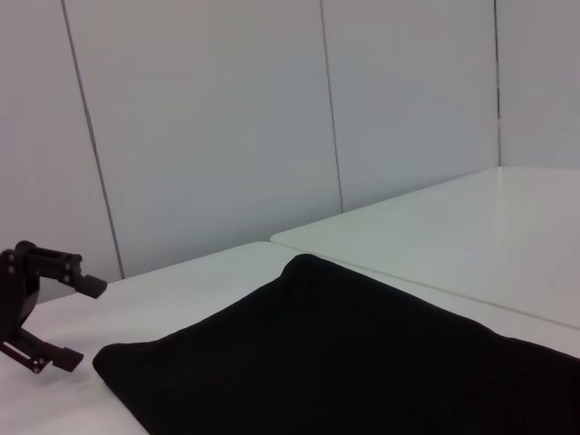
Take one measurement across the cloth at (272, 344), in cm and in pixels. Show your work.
True span: about 36.4 cm
Edges: (113, 344), (535, 344)
Span in pixels = 535 - 113 = 422 px
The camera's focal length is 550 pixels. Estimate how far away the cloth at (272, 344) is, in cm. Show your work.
Distance from the camera = focal length * true span / span in pixels = 550 * 36.4 / 422 = 47.4 cm
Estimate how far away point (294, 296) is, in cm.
55.2
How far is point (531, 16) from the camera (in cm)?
100.1
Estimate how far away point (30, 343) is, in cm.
45.4
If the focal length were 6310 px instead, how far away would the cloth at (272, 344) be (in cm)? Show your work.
Distance from the camera = focal length * true span / span in pixels = 6310 * 36.4 / 422 = 544.3 cm
